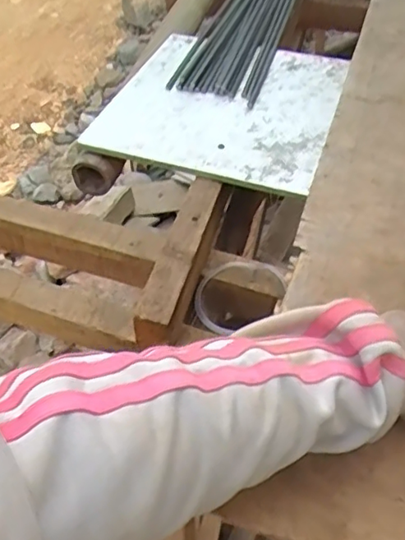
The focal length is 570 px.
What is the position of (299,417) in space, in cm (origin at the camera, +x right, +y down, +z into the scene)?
(5.3, 8.0, 31.7)

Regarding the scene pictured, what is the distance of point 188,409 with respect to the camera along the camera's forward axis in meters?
0.279

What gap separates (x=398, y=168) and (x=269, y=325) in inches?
12.33

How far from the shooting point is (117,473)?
253 mm

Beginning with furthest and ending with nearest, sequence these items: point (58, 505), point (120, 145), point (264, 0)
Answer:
1. point (264, 0)
2. point (120, 145)
3. point (58, 505)

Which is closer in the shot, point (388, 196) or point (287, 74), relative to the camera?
point (388, 196)

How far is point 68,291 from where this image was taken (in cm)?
58.1

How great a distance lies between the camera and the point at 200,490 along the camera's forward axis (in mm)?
290

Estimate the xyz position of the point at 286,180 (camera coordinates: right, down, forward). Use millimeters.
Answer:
(90, -96, 606)

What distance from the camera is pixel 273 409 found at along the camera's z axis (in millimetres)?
307

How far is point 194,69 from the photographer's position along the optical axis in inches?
29.61

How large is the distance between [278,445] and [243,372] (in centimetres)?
4.5

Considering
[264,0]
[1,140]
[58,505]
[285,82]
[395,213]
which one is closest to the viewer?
[58,505]

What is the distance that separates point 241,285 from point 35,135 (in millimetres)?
2041

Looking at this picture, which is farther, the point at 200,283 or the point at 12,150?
the point at 12,150

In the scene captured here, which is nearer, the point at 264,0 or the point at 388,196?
the point at 388,196

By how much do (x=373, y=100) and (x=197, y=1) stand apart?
455 mm

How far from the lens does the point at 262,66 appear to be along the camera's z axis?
76.2 cm

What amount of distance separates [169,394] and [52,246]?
429 mm

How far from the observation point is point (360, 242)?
531mm

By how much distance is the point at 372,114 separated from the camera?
648 mm

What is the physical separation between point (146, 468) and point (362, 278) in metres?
0.303

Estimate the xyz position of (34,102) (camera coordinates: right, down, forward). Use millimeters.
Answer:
(-762, -760, 2582)
